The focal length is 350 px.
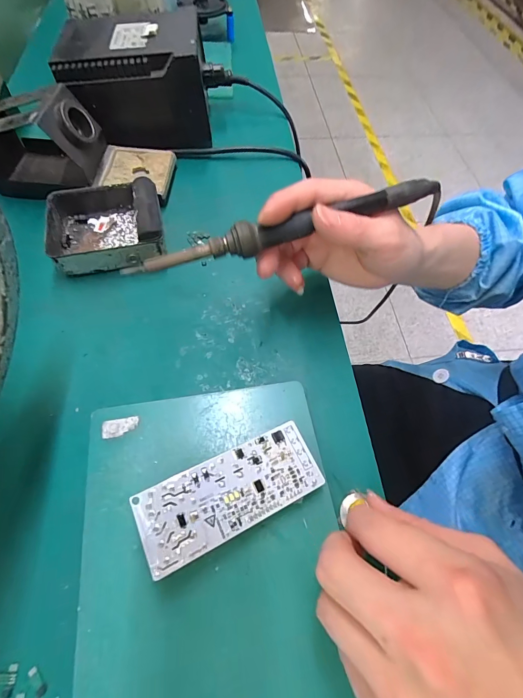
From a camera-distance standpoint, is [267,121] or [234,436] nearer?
[234,436]

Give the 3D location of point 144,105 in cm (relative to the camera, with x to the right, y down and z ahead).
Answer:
(-11.8, -24.5, 33.7)

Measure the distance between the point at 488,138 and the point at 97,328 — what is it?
2.029 m

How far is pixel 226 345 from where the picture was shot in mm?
271

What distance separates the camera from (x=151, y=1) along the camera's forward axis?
40.1 cm

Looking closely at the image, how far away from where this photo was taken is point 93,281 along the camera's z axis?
0.292m

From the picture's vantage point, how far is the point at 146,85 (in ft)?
1.054

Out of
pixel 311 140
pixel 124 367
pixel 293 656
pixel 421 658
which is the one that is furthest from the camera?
pixel 311 140

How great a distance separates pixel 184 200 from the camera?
393mm

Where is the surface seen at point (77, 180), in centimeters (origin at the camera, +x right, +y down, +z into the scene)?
(-19.3, -17.7, 35.5)

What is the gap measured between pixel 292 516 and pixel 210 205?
345 mm

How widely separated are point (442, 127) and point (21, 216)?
6.327 feet

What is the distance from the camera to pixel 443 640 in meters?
0.125

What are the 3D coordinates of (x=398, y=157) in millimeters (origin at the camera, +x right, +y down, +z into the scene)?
(618, -871, 1539)

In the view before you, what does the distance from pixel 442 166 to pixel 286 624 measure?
183.3 cm

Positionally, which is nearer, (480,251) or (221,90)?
(480,251)

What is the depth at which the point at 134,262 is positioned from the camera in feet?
0.961

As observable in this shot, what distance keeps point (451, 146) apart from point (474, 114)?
348 mm

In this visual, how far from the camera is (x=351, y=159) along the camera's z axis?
1.518m

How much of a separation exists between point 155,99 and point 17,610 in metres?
0.413

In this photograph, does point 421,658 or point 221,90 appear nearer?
point 421,658

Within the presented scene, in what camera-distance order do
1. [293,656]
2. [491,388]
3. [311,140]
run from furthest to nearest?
1. [311,140]
2. [491,388]
3. [293,656]

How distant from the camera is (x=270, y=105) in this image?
411 millimetres
